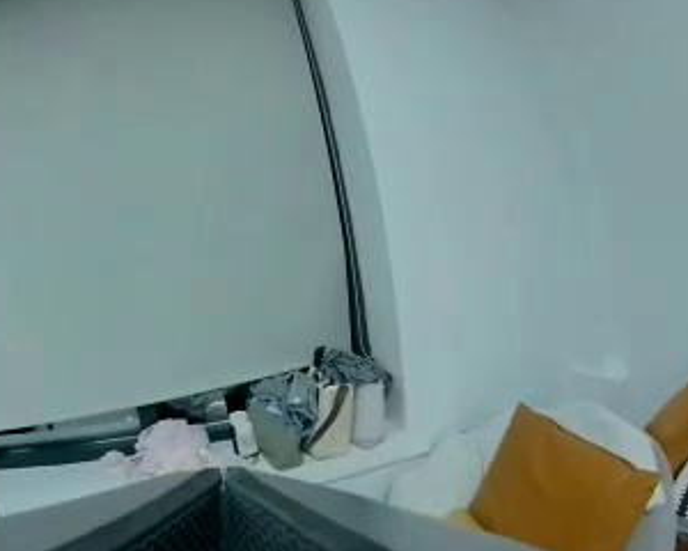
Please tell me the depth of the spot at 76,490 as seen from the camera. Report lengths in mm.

Around 746 millimeters.

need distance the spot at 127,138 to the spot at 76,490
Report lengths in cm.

approx 118.3 centimeters

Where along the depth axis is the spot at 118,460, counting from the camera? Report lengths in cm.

Looks like 80.1 centimeters.

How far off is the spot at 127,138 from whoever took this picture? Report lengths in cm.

About 93.9 centimeters.

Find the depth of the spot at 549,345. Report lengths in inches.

It's about 51.0 inches away.

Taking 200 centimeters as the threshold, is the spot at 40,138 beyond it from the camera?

No.

